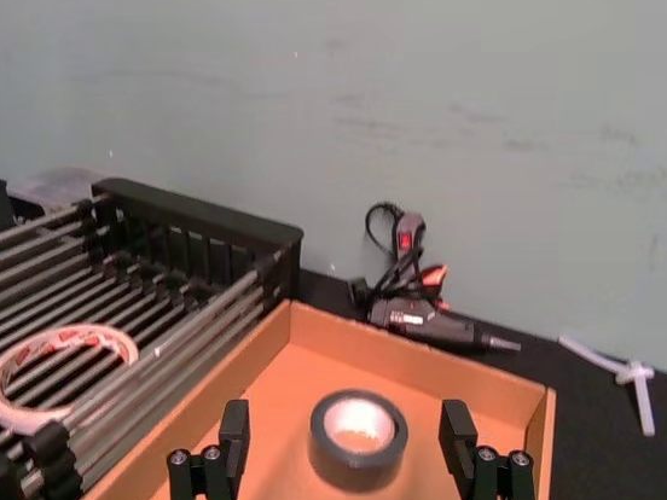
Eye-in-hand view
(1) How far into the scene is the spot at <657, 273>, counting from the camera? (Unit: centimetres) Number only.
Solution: 35.8
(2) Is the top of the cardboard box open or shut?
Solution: The top of the box is open.
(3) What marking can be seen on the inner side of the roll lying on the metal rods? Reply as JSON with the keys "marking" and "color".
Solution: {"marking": "printed lettering or logo", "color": "red"}
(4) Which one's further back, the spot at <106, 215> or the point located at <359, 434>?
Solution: spot at <106, 215>
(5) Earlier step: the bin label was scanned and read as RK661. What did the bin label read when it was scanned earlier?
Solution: The bin label read RK661.
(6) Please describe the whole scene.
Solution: An open orange-brown box with a grey roll of tape inside sits on a dark surface, with the two black gripper fingers in front. To the left is a black rack with metal rods and another roll resting on it. Behind the box, a dark corded tool and a white plastic piece lie near a pale, scuffed wall.
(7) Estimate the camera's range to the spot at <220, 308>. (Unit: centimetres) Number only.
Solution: 30.1
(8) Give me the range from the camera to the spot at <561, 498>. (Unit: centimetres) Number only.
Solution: 27.9
